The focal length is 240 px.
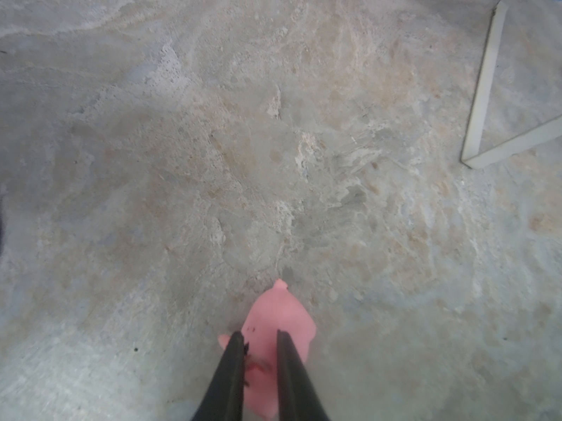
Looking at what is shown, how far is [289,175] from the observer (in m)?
0.152

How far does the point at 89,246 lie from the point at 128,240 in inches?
0.73

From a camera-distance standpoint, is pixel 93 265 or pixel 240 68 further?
pixel 240 68

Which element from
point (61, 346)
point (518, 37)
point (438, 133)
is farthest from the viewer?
point (518, 37)

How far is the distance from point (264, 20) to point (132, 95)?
11.5 cm

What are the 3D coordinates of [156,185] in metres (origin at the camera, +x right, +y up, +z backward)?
(-0.071, 0.013, -0.129)

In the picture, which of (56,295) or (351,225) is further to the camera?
(351,225)

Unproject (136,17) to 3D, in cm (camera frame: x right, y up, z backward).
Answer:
(-9.9, 12.4, -15.5)

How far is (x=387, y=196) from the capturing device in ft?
0.549

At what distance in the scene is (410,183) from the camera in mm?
175

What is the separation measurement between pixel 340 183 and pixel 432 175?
0.248 ft

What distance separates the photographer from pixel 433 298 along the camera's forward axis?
0.156 metres

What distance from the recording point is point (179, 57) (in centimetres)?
15.5

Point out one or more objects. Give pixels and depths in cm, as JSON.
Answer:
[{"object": "worktop", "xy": [270, 164], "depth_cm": 15.1}]

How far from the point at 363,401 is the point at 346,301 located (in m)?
0.047

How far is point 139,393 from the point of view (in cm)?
10.3

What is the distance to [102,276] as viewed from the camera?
111 millimetres

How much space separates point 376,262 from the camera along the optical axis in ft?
0.499
